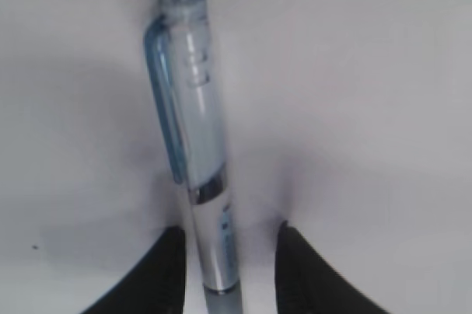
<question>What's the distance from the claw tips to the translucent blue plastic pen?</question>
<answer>about 6.8 cm</answer>
